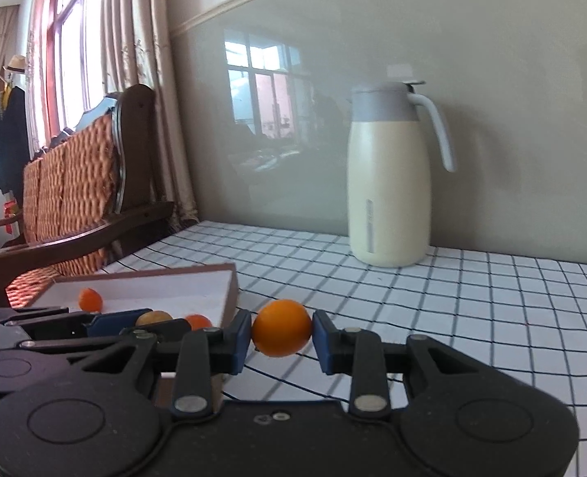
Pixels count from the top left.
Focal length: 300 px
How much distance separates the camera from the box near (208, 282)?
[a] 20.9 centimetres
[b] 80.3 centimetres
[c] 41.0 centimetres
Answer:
c
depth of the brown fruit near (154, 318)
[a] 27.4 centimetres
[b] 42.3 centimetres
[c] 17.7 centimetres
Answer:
c
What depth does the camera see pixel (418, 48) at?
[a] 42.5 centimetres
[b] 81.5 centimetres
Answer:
a
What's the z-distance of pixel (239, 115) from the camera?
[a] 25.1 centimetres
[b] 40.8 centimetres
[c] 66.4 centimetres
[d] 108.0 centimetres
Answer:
c
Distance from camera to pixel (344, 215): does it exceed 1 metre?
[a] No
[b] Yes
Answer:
a
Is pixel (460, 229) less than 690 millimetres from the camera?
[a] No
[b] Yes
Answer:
b
